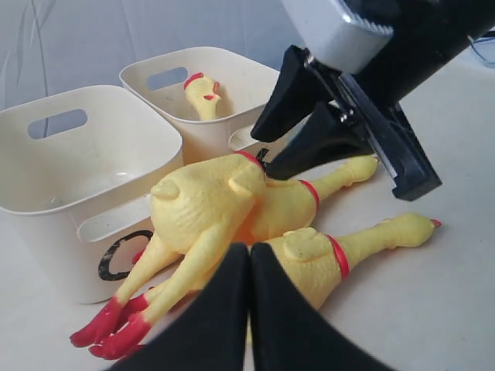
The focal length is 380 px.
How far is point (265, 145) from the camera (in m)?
0.50
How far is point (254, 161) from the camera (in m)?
0.39
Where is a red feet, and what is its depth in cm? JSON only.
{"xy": [100, 328], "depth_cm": 29.7}
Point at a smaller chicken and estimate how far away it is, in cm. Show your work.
Position in the image: (199, 88)
Edge pixels: (187, 99), (218, 94)
Span in the image = sqrt((218 - 187)^2 + (99 - 94)^2) = 31 px
Actual span ≈ 5.2 cm
Depth = focal length * actual span / span in the image = 380 * 5.2 / 31 = 63.7 cm
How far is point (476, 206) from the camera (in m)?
0.49
